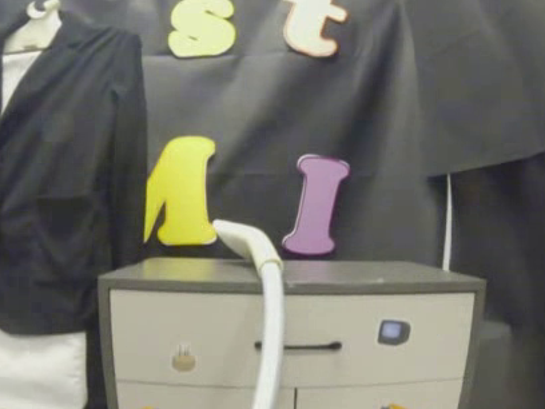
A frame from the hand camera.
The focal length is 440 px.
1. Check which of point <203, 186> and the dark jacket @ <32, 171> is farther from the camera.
Point <203, 186>
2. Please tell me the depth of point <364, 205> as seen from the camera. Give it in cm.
119 centimetres
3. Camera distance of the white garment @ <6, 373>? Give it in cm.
53 centimetres
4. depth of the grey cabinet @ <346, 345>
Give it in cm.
55 centimetres
